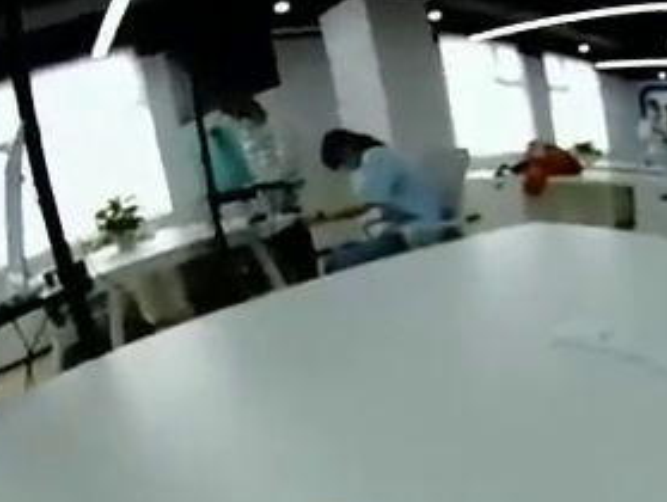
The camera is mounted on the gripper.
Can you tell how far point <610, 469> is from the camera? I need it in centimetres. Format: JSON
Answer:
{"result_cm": 22.8}
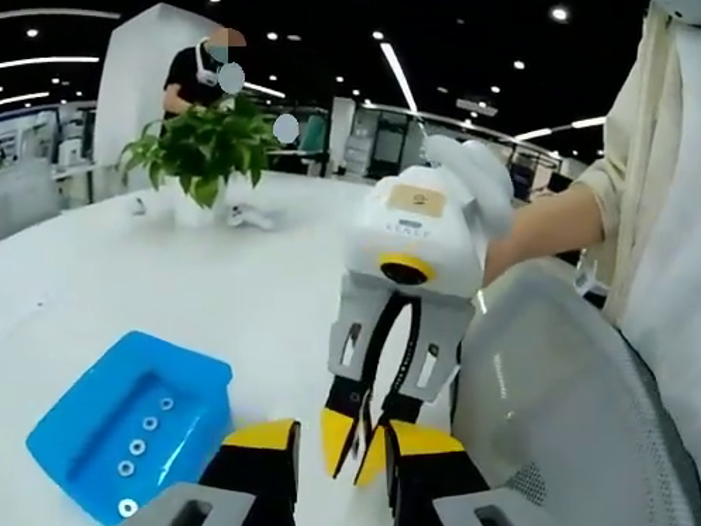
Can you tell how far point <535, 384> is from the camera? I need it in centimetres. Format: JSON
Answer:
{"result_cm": 24.4}
